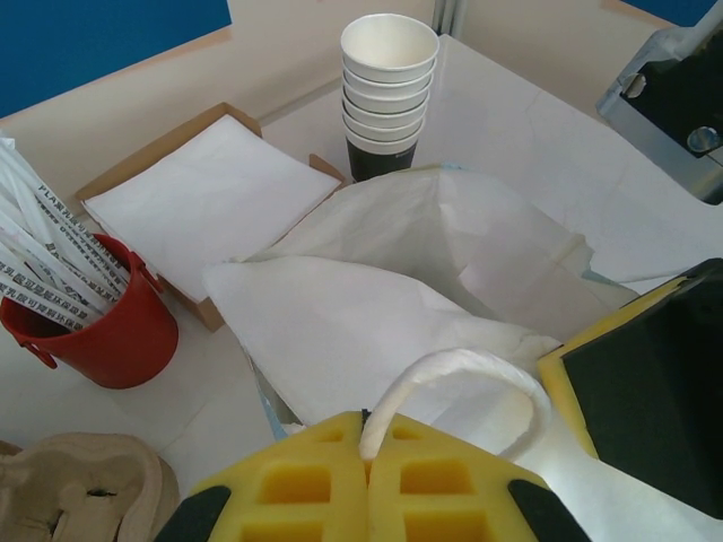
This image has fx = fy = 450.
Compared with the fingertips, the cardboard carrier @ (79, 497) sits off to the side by twenty centimetres to the left.
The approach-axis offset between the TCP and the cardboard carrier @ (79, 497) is fourteen centimetres.
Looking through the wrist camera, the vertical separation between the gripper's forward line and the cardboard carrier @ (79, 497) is twenty-one centimetres down.
